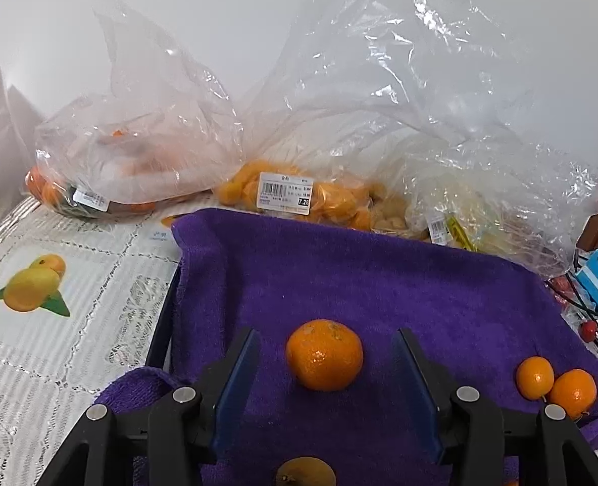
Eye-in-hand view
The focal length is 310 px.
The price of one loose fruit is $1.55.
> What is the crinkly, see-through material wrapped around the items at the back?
Clear plastic bags
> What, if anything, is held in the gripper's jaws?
The gripper isn't holding anything; its jaws are open.
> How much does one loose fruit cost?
One loose fruit costs $1.55.
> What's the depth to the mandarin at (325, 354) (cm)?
15.1 cm.
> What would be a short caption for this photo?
Robot gripper reaching for citrus fruit
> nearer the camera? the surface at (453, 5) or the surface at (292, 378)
The surface at (292, 378).
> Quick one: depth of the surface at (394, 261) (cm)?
26.1 cm.
